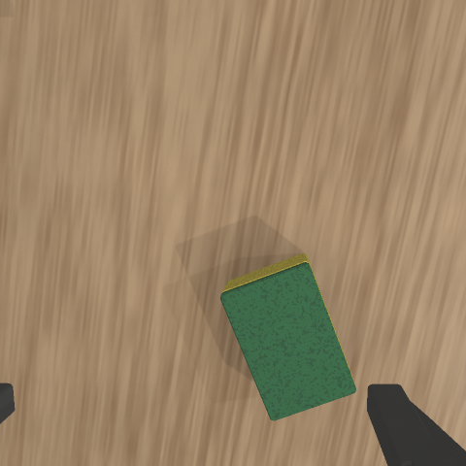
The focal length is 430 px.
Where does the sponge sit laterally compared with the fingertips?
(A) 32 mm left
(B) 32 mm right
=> B
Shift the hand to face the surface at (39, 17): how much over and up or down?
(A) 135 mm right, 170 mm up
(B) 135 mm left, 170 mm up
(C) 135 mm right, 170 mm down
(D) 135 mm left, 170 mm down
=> B
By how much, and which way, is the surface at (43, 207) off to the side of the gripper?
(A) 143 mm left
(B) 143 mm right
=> A
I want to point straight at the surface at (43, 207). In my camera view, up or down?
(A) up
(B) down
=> A
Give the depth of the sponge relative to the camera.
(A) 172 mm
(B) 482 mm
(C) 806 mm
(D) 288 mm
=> D
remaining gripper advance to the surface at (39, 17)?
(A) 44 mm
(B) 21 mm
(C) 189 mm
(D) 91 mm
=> C
